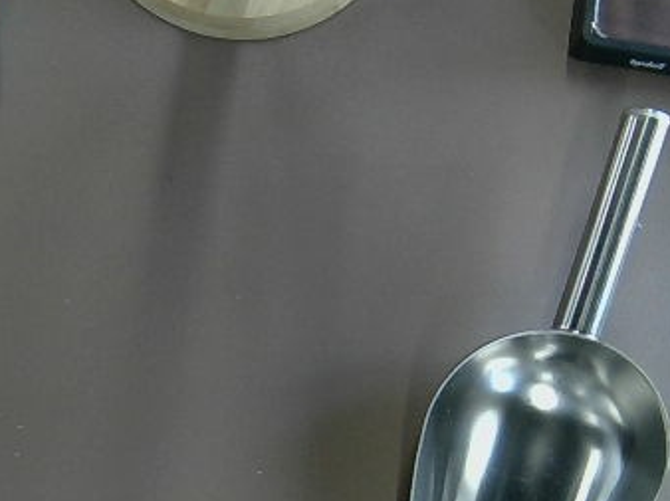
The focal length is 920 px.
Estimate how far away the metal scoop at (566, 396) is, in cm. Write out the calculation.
Physical span: about 8.3 cm
Opposite edges: (477, 352), (668, 447)
Span in the image = sqrt((668 - 477)^2 + (447 - 352)^2) = 213 px
Distance from the camera = focal length * physical span / span in the image = 920 * 8.3 / 213 = 35.8 cm
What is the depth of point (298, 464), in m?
0.397
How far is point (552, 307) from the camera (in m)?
0.407
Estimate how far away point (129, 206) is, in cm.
41.0
